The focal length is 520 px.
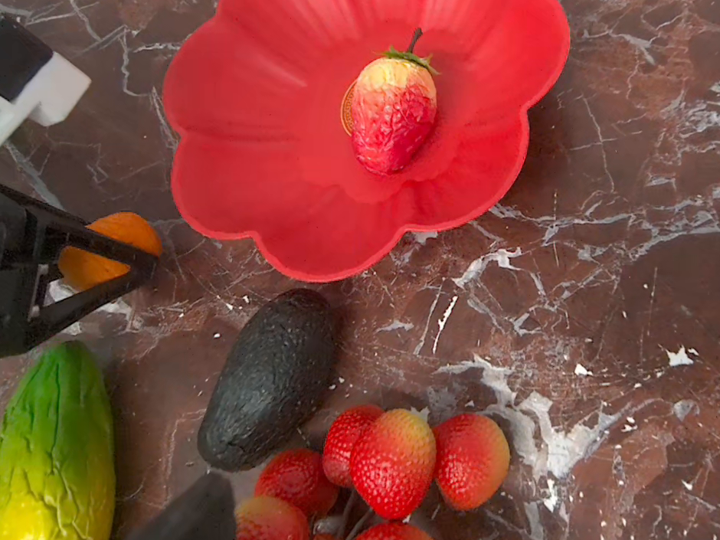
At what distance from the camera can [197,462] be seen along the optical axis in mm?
338

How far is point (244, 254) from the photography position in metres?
0.366

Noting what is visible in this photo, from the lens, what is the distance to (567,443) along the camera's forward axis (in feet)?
0.840

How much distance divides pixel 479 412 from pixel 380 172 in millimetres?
145

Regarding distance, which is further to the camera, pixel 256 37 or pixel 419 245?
pixel 256 37

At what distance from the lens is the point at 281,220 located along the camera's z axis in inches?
12.85

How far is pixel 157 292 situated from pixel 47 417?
8.4 centimetres

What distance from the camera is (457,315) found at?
0.296 m

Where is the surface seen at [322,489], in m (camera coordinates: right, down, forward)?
(-0.014, 0.098, 0.278)

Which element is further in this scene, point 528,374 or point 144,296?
point 144,296

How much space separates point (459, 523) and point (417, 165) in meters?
0.190

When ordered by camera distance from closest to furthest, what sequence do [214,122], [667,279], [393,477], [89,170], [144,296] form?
[393,477] < [667,279] < [214,122] < [144,296] < [89,170]

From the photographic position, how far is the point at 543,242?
0.285 m

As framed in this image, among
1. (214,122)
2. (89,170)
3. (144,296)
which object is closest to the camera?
(214,122)

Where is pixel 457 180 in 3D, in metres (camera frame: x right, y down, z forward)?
(0.059, -0.050, 0.302)

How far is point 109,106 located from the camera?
0.459 metres

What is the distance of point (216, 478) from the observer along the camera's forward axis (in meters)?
0.104

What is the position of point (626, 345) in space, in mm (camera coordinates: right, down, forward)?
(139, 38, 254)

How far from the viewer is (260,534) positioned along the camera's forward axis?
0.790 ft

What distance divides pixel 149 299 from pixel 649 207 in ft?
1.052

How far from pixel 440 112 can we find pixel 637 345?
184mm

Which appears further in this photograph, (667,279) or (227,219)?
(227,219)

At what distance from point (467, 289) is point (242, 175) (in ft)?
0.519
